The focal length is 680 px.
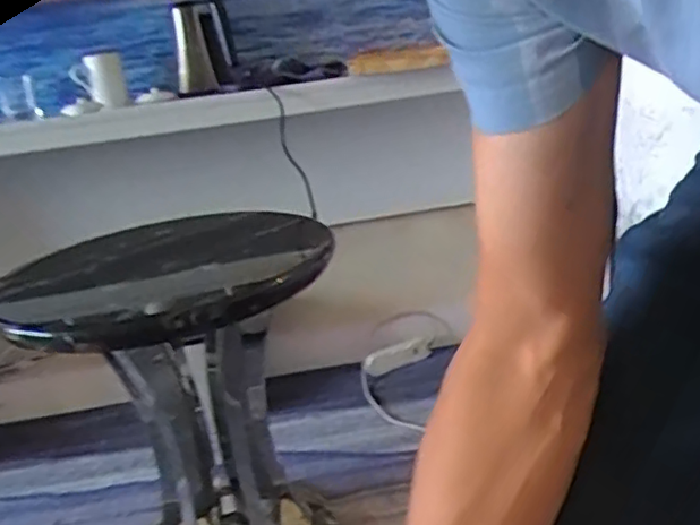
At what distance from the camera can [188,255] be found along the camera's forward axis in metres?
1.064

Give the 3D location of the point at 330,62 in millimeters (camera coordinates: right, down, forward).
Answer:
(-41, -411, 1406)

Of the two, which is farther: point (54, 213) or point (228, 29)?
point (228, 29)

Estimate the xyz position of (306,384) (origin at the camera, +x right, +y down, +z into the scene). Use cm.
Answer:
(-11.0, 30.6, 172.1)

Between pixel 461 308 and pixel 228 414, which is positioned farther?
pixel 461 308

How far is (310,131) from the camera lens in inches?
47.77

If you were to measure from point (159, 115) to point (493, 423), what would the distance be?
35.06 inches

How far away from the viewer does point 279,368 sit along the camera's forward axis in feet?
5.542

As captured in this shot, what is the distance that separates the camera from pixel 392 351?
1819 mm

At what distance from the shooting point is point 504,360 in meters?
0.399

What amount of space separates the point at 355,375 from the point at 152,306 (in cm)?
63.3

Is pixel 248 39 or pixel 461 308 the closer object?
pixel 248 39

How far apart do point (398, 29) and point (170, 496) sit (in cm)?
108.5

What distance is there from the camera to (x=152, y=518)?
133.3 centimetres

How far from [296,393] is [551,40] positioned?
1478 mm

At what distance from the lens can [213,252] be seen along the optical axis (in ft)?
3.593

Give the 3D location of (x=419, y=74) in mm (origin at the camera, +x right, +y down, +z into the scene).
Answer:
(133, -360, 1306)

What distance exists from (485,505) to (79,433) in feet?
4.841

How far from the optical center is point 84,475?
4.933 feet

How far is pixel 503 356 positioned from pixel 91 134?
798 mm

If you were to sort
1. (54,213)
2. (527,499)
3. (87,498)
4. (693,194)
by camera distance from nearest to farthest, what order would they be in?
(527,499) < (693,194) < (54,213) < (87,498)

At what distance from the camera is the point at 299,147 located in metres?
1.220

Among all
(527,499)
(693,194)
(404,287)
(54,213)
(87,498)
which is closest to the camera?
(527,499)
